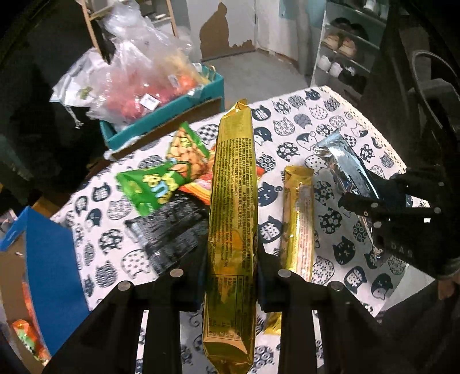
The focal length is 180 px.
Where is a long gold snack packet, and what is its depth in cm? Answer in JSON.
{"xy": [229, 320], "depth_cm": 8.2}
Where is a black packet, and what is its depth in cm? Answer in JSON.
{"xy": [168, 233], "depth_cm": 18.8}
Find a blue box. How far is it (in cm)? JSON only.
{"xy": [213, 90], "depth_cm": 41.6}
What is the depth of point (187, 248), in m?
0.190
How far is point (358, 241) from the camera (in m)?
0.199
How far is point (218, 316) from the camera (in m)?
0.083
